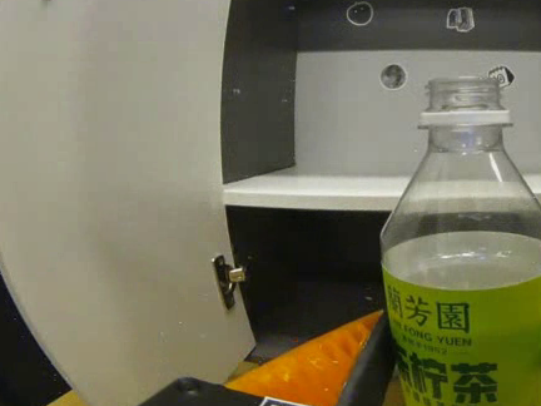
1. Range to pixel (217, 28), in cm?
34.8 centimeters.
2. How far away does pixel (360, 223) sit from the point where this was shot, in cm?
59.1 centimeters.
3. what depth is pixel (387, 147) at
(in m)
0.576 meters.
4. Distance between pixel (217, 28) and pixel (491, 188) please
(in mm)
326 millimeters.
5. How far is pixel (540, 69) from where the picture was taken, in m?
0.456 meters.
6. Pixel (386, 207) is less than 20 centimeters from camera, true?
No.
